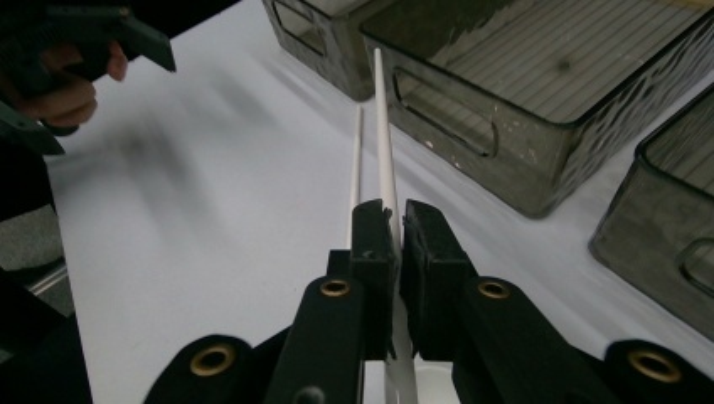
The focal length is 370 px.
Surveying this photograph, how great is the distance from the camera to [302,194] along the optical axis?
0.885 feet

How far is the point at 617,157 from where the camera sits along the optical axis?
0.740 feet

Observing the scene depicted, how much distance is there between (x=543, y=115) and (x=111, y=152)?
388mm

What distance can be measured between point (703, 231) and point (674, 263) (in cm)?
2.5

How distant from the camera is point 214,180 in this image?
301 millimetres

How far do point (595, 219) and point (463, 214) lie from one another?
0.072 m

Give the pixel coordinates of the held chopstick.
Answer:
(383, 143)

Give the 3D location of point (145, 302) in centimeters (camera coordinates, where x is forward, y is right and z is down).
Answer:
(24.8, -14.3, 6.8)

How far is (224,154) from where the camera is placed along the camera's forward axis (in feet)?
1.043

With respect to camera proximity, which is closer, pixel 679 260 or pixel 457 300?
pixel 457 300

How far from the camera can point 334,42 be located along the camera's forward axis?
276 millimetres

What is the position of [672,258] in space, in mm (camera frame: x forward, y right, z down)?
(151, 132, 24)

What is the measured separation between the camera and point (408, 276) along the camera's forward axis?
84mm

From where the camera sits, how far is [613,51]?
28.0 cm

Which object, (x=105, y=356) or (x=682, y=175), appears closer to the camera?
(x=682, y=175)

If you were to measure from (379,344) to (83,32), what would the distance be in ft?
0.956

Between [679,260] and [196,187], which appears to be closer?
[679,260]

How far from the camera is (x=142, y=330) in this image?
0.235 metres
